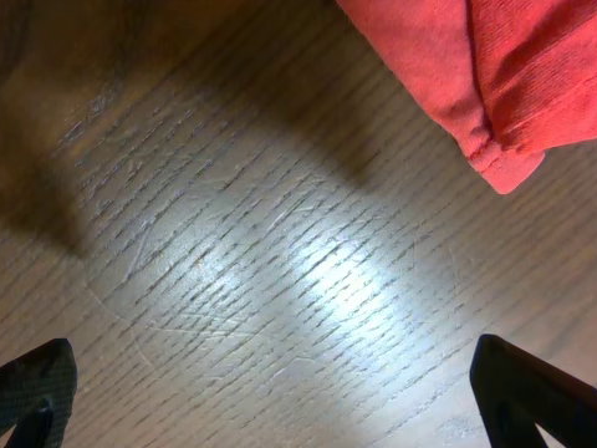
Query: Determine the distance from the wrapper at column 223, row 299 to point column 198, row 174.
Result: I can't answer that: there isn't a wrapper in the photo.
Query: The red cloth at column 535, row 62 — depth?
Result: ~9.8 cm
